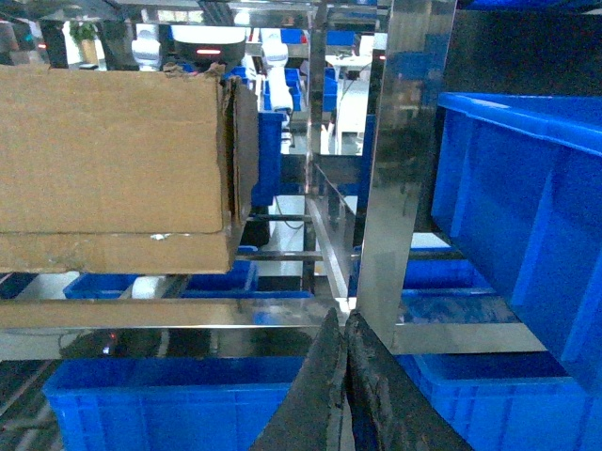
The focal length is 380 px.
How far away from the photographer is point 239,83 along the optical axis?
0.40 m

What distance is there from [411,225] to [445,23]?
5.57 inches

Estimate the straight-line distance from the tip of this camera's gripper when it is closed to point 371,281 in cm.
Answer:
22.0

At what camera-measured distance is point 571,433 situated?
59.1 cm

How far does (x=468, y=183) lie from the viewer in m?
0.43

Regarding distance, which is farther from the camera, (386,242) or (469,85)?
(469,85)

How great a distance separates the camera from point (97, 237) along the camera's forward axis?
368 millimetres

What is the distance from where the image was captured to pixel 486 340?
35.0 centimetres

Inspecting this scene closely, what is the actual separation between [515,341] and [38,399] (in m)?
0.94

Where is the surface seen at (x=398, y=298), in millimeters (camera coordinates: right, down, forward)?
(79, 58, 333)

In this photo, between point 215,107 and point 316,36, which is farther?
point 316,36

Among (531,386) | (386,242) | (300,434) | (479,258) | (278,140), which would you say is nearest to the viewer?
(300,434)

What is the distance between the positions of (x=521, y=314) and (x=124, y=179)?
38.3 cm

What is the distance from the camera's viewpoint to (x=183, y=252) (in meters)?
0.38

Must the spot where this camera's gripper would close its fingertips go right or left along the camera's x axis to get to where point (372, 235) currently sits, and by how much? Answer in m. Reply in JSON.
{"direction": "right", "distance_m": 0.040}

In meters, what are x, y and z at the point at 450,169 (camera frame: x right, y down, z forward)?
(0.176, -0.080, 0.468)

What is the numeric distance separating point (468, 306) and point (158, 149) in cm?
33.1

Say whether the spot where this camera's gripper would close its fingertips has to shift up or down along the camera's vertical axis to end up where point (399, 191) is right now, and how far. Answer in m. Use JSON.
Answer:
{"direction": "up", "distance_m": 0.054}

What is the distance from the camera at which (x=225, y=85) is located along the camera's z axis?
0.35 m

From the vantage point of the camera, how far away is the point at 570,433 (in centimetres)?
59.0

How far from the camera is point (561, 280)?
0.29 metres

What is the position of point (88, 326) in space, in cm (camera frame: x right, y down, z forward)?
(-18.7, 8.0, 31.8)

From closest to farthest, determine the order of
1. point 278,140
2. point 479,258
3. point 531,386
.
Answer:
point 479,258 → point 531,386 → point 278,140

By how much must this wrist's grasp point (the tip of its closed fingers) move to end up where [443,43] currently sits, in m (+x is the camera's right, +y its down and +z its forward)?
(0.079, -0.147, 0.143)

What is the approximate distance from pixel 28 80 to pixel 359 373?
388mm

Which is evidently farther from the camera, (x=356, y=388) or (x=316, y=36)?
(x=316, y=36)

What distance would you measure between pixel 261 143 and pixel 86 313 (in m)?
0.46
